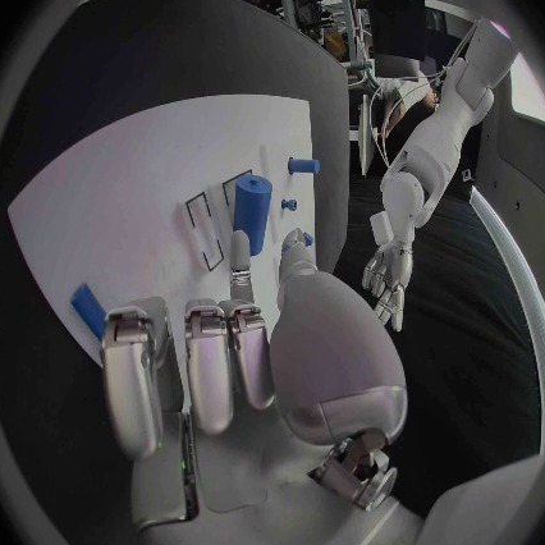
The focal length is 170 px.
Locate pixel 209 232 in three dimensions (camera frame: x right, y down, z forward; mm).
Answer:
(-59, -30, 153)

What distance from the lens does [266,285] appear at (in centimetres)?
25.2

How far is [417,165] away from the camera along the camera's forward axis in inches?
8.81

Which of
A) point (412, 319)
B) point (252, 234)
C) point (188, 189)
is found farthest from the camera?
point (412, 319)

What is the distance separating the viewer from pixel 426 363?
59.0cm

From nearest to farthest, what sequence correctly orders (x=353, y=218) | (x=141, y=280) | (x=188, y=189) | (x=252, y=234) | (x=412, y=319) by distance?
(x=141, y=280) → (x=188, y=189) → (x=252, y=234) → (x=412, y=319) → (x=353, y=218)

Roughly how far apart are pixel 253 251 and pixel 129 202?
0.119 m

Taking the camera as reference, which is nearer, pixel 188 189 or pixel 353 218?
pixel 188 189

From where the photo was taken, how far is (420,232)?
125.8cm

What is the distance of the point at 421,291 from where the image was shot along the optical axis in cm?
85.9

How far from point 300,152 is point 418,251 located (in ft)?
4.655

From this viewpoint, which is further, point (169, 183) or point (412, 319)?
point (412, 319)

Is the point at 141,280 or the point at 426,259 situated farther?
the point at 426,259

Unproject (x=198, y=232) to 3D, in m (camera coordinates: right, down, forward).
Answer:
(-0.066, -0.030, 0.146)

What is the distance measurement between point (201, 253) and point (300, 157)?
0.209 meters

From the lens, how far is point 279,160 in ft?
0.724

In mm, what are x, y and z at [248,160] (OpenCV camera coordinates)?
(-27, -101, 178)

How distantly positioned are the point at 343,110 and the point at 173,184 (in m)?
0.586

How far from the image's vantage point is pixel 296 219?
29.0 cm

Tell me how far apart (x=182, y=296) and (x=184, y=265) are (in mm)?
23

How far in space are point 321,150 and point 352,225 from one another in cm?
123.1

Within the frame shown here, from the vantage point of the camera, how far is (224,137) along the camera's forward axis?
0.482 feet

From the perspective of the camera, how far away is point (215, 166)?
14.7 cm
